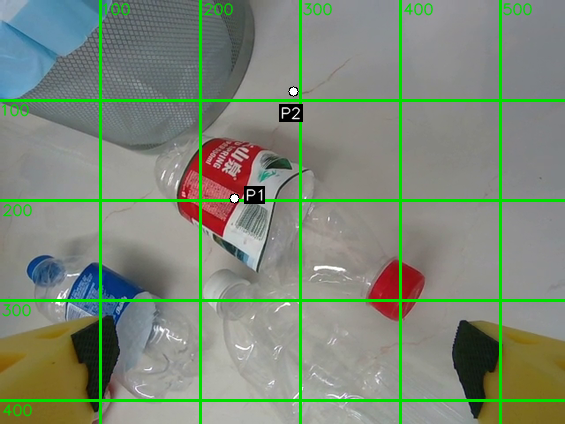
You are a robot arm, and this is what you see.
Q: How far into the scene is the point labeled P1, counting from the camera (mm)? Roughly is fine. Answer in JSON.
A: {"value_mm": 258}
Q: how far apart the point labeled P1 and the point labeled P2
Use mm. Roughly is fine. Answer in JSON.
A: {"value_mm": 117}
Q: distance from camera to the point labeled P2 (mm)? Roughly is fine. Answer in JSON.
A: {"value_mm": 305}
